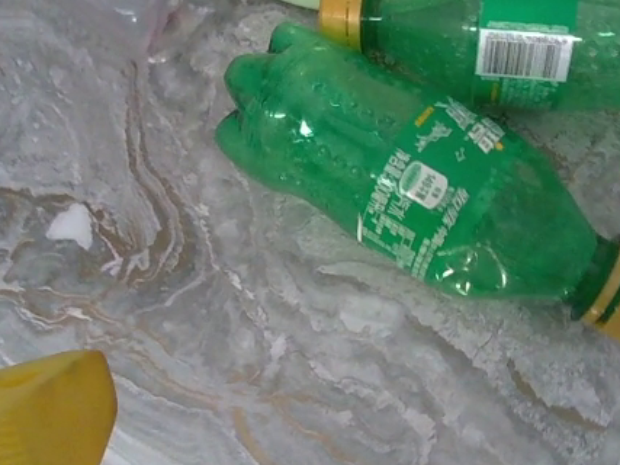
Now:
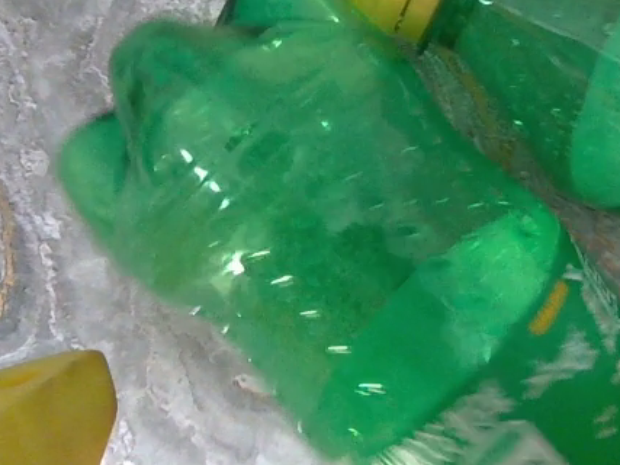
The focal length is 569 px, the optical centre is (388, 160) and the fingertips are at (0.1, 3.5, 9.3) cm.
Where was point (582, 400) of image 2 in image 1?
[446, 147]
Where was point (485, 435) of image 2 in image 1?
[402, 172]
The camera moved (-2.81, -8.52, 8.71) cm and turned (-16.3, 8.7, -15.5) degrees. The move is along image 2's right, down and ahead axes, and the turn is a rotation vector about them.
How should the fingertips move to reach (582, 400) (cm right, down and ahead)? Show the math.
In image 1: (446, 147)
Lens distortion: small
Without the rotation = (446, 147) rotated by (16.3, -8.7, 15.5) degrees = (385, -13)
Parallax in y = -13 - 400 = -413 px
Pixels from centre = -13 - 160 = -173 px
Depth = (focal length * move down - pixels from centre * move ahead) / parallax = (569 * (-8.52) - (-173) * 8.71) / (-413) = (-4847.88 - (-1506.83)) / (-413) = -3341.05 / (-413) = 8.1 cm
Right of the camera = (x - centre x) * depth / focal length = (582 - 388) * 8.1 / 569 = 2.8 cm
Down from the camera = (y - centre y) * depth / focal length = (400 - 160) * 8.1 / 569 = 3.4 cm
Offset = (right, down, depth) - fingertips = (2.8, 3.4, 8.1) - (0.1, 3.5, 9.3) = (2.7, -0.1, -1.2) cm
Between the fingers? maybe
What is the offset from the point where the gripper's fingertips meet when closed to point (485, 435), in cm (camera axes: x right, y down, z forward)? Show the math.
In image 1: (402, 172)
Lens distortion: small
Without the rotation = (402, 172) rotated by (16.3, -8.7, 15.5) degrees = (333, -1)
Parallax in y = -1 - 435 = -436 px
Pixels from centre = -1 - 160 = -161 px
Depth = (focal length * move down - pixels from centre * move ahead) / parallax = (569 * (-8.52) - (-161) * 8.71) / (-436) = (-4847.88 - (-1402.31)) / (-436) = -3445.57 / (-436) = 7.9 cm
Right of the camera = (x - centre x) * depth / focal length = (485 - 388) * 7.9 / 569 = 1.3 cm
Down from the camera = (y - centre y) * depth / focal length = (435 - 160) * 7.9 / 569 = 3.8 cm
Offset = (right, down, depth) - fingertips = (1.3, 3.8, 7.9) - (0.1, 3.5, 9.3) = (1.2, 0.3, -1.4) cm
Between the fingers? yes
